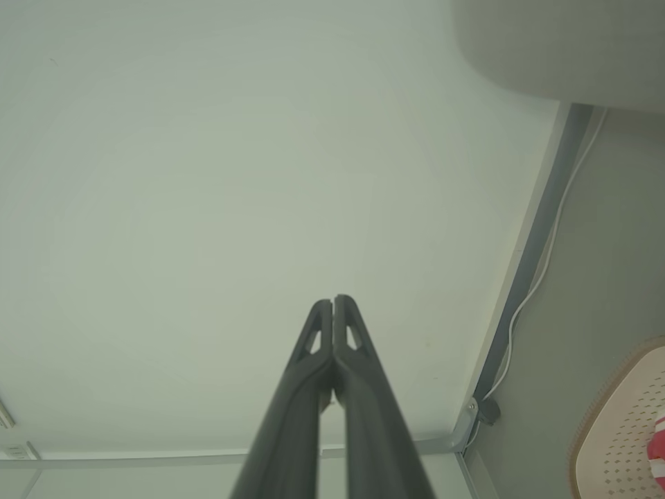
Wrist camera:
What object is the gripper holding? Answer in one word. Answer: Nothing
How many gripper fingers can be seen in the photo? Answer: Two fingers
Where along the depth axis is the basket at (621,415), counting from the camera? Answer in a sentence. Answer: Along the camera's viewing axis, the basket at (621,415) is 16.1 inches out.
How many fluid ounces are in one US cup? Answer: There are 8 US fluid ounces in one US cup.
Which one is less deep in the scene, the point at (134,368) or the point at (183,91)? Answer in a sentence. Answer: In the comparison between the point at (134,368) and the point at (183,91), the closer to the camera is the point at (183,91).
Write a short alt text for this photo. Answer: A gripper points toward a plain pale surface, with a white cable along its edge and part of a perforated container in the corner.
